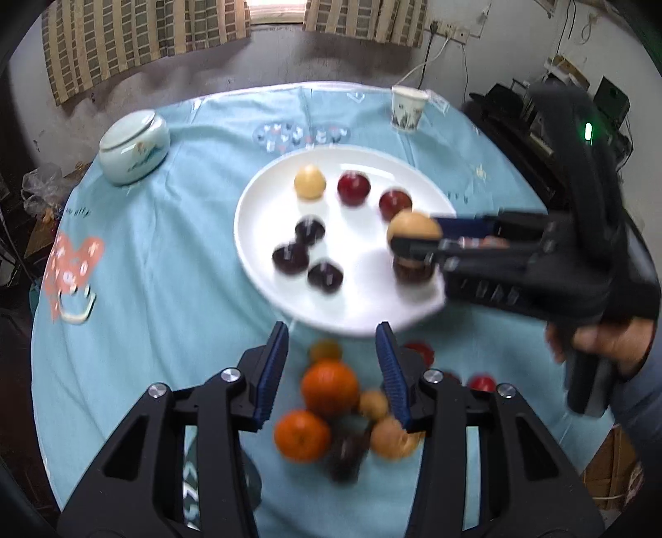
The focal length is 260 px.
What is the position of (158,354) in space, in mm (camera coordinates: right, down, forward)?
(-165, 88, 191)

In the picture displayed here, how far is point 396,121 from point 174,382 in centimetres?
52.3

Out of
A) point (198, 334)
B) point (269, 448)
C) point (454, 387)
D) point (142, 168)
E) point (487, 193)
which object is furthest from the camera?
point (487, 193)

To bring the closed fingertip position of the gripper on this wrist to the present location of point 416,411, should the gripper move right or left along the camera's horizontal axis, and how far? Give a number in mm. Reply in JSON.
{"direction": "right", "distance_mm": 26}

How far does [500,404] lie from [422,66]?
125.8 centimetres

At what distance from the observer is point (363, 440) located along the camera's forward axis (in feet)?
0.571

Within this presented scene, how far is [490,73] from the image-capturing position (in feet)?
2.786

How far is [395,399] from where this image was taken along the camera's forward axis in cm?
7.8

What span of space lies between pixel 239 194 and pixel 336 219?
0.130 meters

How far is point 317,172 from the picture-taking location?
285 millimetres

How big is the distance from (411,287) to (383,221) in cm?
8.9

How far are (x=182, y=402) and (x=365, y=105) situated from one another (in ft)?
1.851

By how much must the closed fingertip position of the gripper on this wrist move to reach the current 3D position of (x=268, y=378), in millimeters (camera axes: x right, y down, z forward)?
(-22, 6, -49)

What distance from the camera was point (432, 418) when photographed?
61 mm

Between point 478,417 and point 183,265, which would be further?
point 183,265

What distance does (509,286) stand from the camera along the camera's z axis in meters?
0.085

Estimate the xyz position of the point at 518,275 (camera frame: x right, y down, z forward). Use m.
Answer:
(0.076, 0.005, 0.083)

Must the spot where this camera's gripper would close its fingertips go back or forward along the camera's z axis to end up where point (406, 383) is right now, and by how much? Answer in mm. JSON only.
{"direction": "back", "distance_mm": 55}

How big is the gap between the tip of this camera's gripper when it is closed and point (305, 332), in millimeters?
101

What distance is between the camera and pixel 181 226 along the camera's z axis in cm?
26.6

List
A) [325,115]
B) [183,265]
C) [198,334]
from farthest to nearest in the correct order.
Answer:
[325,115], [183,265], [198,334]

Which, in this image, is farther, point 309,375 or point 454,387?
point 309,375

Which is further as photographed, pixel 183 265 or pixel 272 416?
pixel 183 265

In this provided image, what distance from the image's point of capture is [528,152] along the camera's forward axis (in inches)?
30.40

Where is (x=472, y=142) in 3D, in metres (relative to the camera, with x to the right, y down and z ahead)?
(0.302, -0.258, 0.438)

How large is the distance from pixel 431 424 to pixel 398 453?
0.458ft

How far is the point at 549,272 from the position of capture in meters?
0.076
